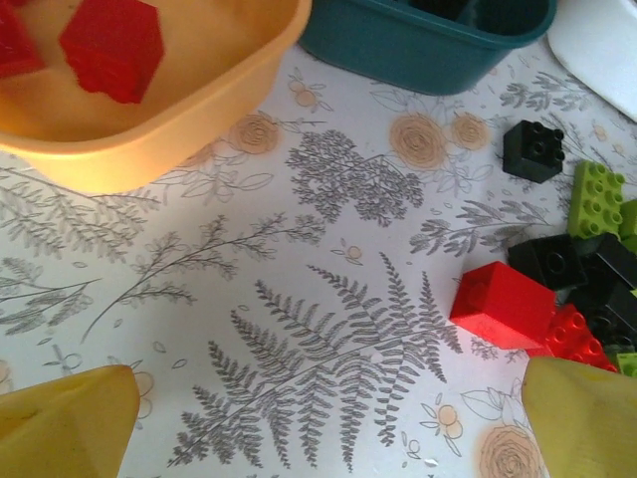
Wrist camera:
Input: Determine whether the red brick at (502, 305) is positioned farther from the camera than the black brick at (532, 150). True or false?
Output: False.
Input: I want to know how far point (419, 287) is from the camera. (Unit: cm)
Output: 22.3 cm.
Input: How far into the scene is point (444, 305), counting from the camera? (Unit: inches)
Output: 8.8 in.
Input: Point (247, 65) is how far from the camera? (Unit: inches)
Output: 6.4 in.
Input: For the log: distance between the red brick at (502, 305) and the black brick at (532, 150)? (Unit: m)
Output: 0.111 m.
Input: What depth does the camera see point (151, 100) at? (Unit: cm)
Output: 21.3 cm.
